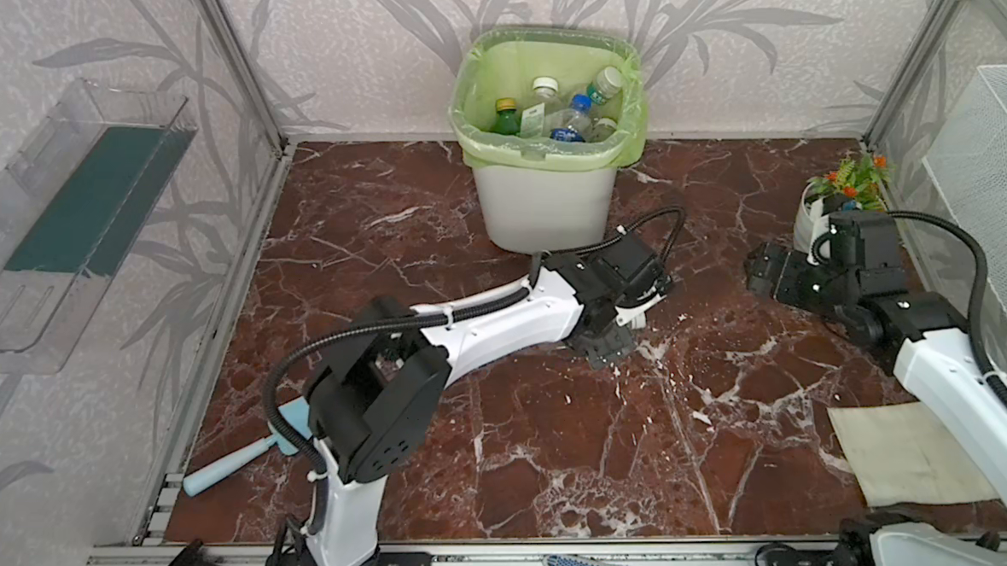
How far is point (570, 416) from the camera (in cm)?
89.3
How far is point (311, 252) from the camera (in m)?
1.07
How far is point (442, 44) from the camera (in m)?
1.12
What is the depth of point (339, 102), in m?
1.22
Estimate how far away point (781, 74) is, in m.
1.19
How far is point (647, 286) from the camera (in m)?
0.73
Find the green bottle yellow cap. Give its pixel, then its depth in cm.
(509, 122), 103.2 cm
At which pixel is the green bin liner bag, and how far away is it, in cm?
(493, 64), 96.8 cm
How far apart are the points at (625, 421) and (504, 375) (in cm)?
18.7
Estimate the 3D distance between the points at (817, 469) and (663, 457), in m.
0.21
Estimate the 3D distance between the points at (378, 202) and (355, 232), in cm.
7.3
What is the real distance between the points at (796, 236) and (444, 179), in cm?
62.9
